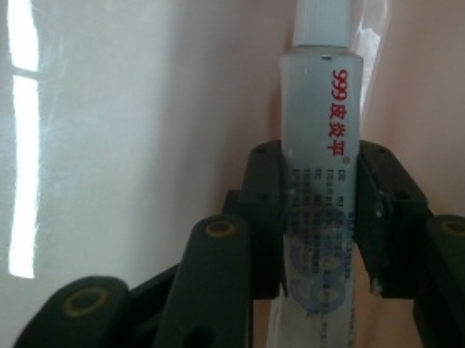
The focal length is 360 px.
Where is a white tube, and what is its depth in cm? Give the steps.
Position in the image: (322, 115)
Endpoints: (283, 162), (355, 164)
Apparent size = sqrt((355 - 283)^2 + (164 - 162)^2) = 72 px
Real size ≈ 1.8 cm
Distance from the camera = focal length * real size / apparent size = 360 * 1.8 / 72 = 9.0 cm
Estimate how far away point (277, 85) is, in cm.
13.1
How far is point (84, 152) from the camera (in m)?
0.112
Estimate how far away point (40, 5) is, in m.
0.101
